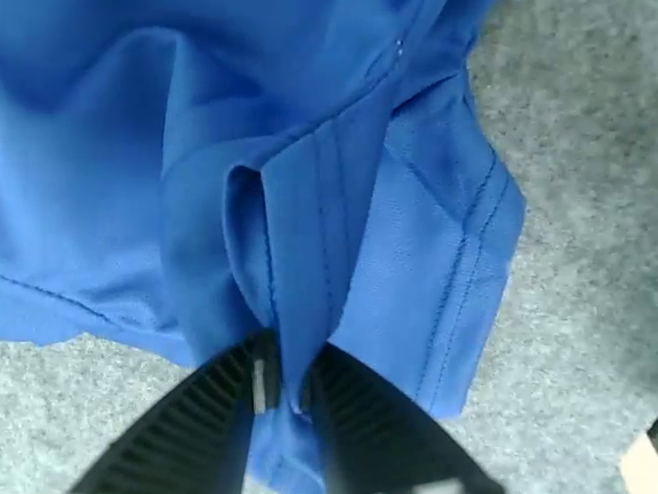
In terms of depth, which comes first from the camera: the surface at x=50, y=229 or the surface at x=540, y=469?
The surface at x=50, y=229.
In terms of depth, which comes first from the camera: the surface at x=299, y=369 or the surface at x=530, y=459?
The surface at x=299, y=369.
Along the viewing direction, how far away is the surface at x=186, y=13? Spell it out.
Fifteen centimetres.
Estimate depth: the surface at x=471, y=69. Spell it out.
Sixteen centimetres.
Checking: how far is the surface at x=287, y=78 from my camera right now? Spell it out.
Sixteen centimetres.
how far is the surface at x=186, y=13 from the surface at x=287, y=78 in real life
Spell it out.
Three centimetres.
